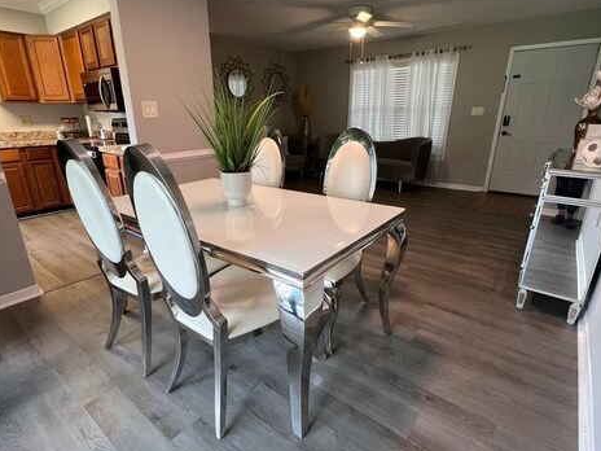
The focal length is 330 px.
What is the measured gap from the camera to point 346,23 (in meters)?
4.48

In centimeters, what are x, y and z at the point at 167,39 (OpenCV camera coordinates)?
(-110, -153, 267)

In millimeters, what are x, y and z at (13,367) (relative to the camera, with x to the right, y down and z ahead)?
(-1445, 712, 1570)

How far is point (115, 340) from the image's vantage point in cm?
179

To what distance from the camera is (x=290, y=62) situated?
662 centimetres

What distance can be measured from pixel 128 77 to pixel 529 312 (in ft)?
10.7

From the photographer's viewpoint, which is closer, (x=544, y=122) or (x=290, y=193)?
(x=290, y=193)

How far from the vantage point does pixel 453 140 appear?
5321 millimetres

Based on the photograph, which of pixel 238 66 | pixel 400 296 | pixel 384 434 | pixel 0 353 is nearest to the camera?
pixel 384 434

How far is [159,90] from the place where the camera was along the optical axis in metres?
2.69

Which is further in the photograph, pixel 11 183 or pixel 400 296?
pixel 11 183

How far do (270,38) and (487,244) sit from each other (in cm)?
455

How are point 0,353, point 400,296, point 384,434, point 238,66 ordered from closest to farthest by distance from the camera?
point 384,434, point 0,353, point 400,296, point 238,66

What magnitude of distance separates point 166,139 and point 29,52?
2.66 metres

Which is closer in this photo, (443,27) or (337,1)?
(337,1)

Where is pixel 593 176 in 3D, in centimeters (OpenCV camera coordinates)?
(155, -26, 183)

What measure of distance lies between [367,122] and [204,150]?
3794 millimetres

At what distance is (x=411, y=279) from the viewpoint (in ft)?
8.18

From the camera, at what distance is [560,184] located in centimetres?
196

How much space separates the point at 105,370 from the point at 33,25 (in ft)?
15.0

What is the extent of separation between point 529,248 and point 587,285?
338mm

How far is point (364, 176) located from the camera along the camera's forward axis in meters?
1.92

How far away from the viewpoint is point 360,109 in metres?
6.04
